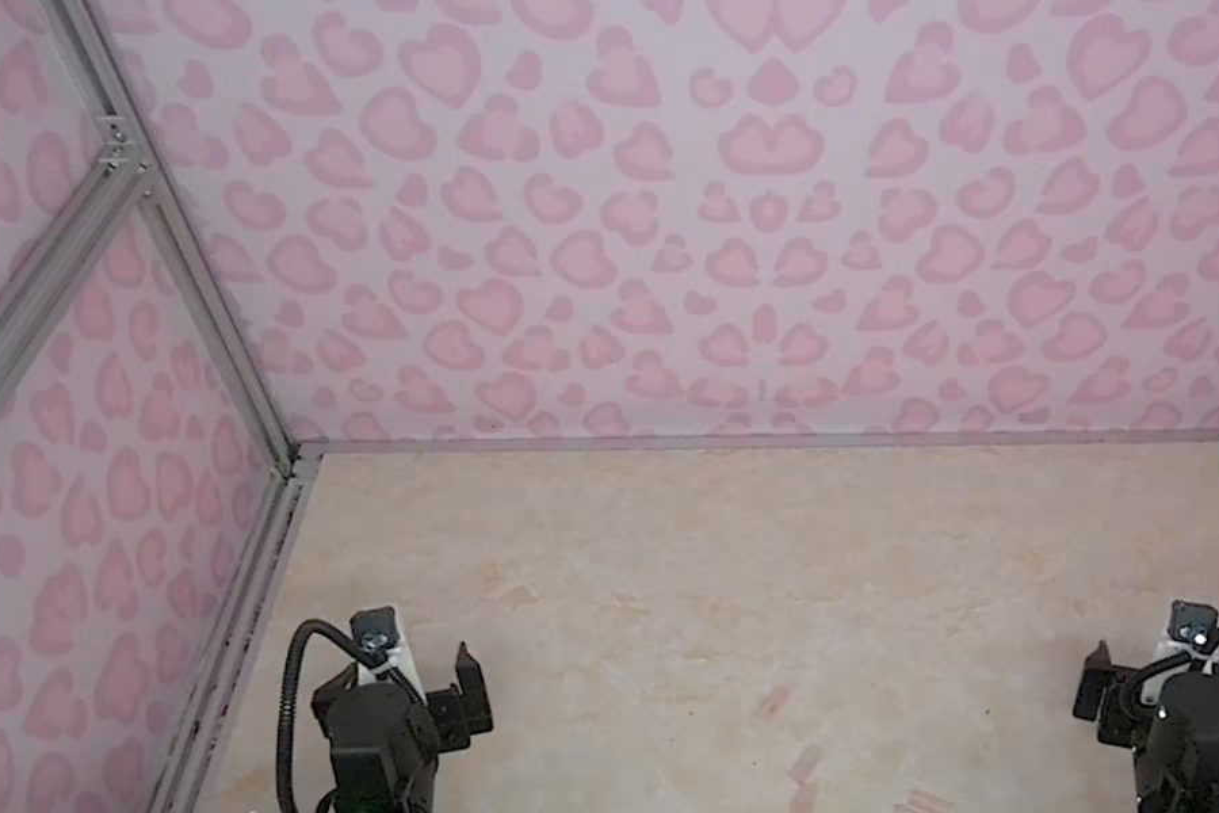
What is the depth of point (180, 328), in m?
1.062
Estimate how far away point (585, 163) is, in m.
0.996
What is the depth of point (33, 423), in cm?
84.6
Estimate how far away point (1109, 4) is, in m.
0.886
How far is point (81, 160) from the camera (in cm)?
89.8
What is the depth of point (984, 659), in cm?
104.4
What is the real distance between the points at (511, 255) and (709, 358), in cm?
25.2
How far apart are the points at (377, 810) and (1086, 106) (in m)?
0.873
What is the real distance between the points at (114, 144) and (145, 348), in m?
0.191
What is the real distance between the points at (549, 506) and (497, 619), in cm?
16.7
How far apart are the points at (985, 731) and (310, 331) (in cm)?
84.4
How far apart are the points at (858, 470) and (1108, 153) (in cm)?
42.5
